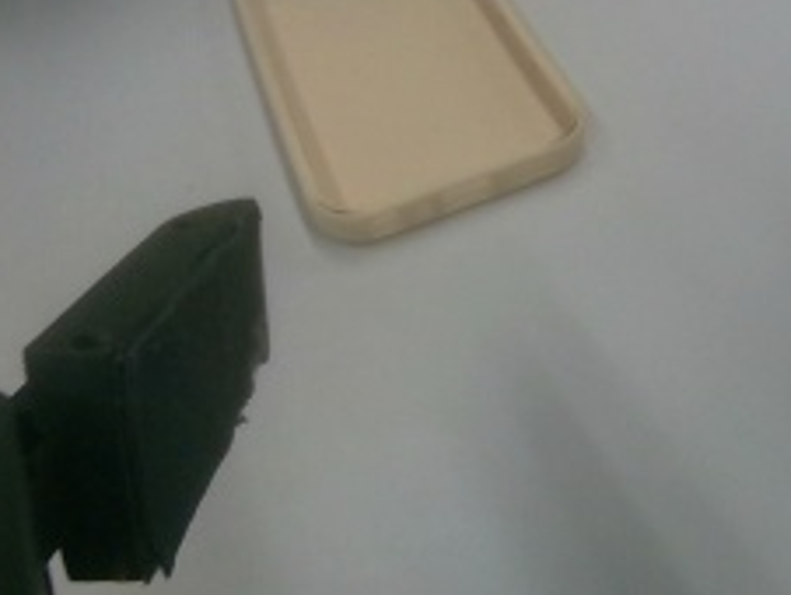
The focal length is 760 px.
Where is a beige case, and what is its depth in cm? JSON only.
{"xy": [425, 103], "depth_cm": 23.5}
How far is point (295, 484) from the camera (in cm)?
16.8
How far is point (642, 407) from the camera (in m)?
0.172
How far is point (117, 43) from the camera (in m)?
0.267
